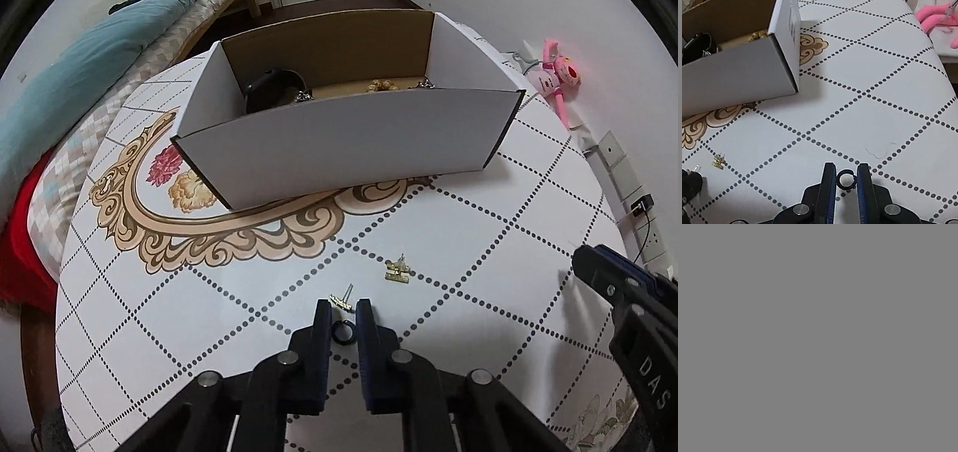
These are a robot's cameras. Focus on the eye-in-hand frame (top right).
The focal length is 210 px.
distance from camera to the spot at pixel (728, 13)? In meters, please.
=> 0.220 meters.
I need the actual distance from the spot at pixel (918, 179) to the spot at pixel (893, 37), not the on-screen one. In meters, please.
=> 0.149 meters.
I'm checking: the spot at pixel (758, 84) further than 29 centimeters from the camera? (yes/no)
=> No.
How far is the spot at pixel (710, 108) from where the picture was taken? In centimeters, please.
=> 19.6 centimeters.
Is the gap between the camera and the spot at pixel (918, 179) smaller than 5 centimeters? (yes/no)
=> No.
